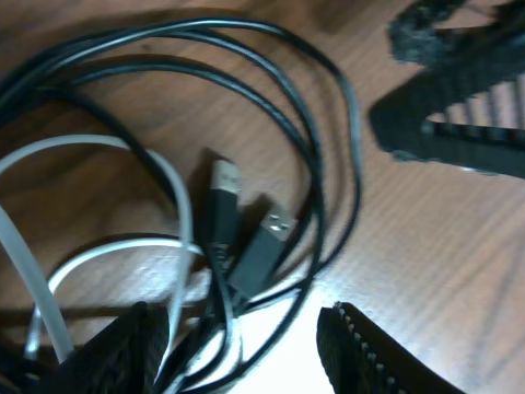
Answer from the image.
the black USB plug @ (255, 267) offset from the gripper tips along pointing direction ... 0.047 metres
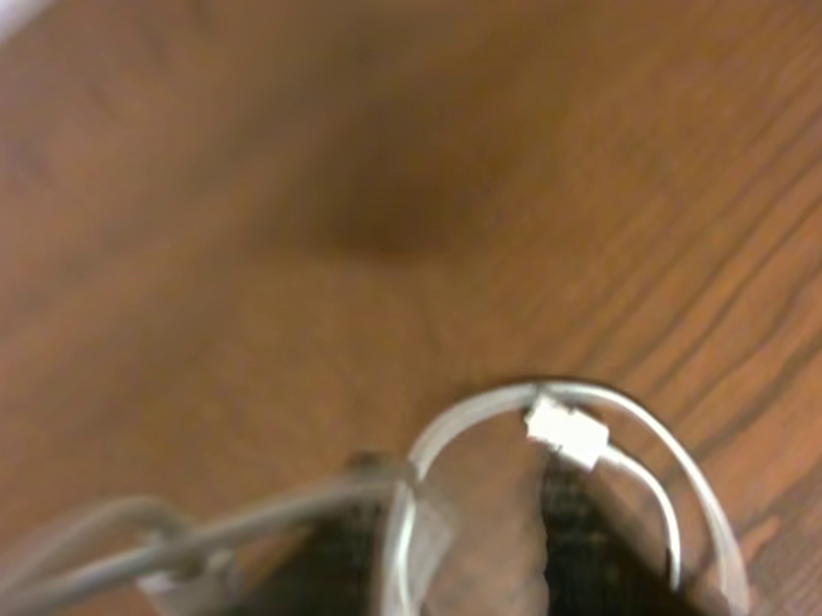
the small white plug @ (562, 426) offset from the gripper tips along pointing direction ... 0.093 metres
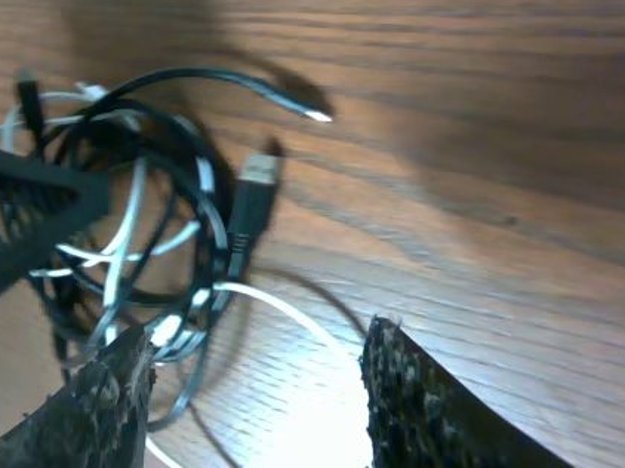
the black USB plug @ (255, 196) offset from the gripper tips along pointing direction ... 0.106 metres
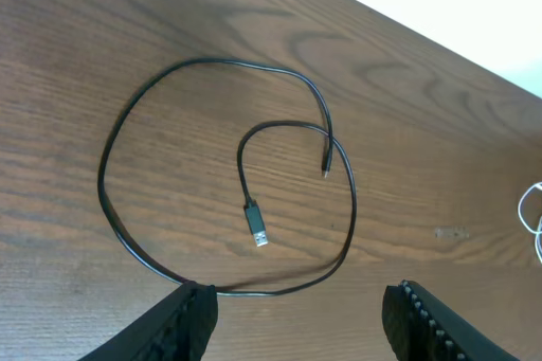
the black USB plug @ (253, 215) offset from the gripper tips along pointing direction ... 0.229 metres
